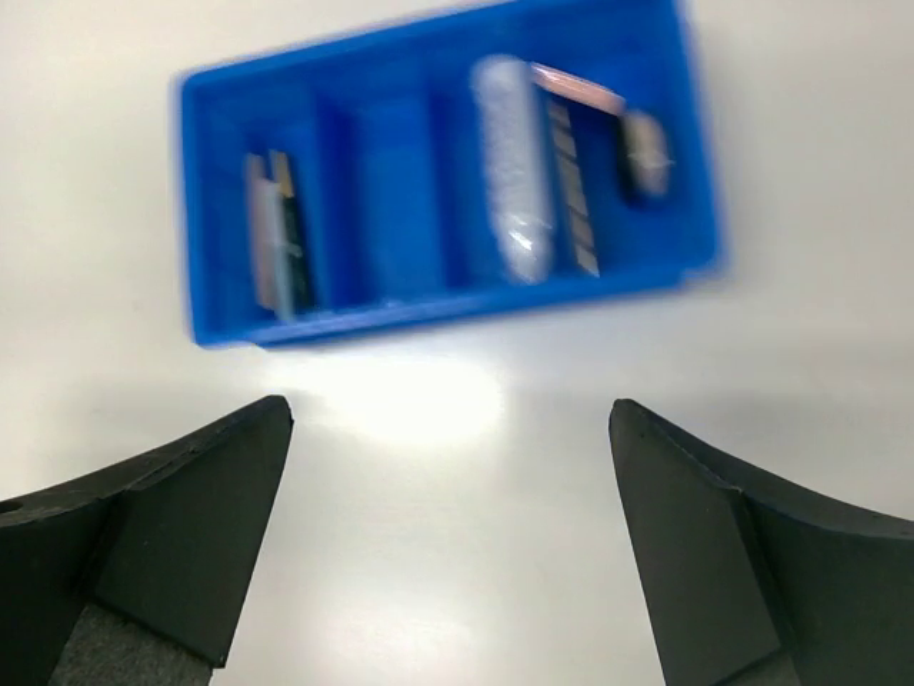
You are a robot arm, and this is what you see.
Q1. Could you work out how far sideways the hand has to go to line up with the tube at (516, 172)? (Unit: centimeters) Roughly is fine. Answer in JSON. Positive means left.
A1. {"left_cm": -4}

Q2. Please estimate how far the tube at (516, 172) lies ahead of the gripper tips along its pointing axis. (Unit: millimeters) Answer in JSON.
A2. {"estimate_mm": 249}

